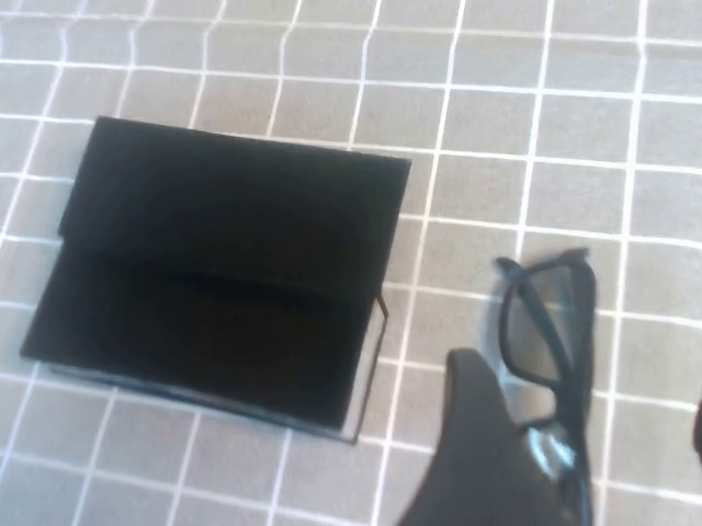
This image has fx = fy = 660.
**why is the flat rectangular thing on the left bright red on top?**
It isn't red, its top is black.

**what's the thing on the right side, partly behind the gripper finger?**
a pair of glasses

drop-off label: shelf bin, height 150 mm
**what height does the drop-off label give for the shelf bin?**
The label gives a height of 150 mm.

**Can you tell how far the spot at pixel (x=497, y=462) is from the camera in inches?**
3.1 inches

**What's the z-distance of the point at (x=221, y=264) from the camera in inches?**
12.4 inches

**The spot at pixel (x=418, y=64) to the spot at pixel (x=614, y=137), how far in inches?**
4.5 inches

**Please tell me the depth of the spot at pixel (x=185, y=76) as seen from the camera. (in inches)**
16.3 inches

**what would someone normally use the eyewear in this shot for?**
It's normally worn over the eyes, usually to help someone see better.

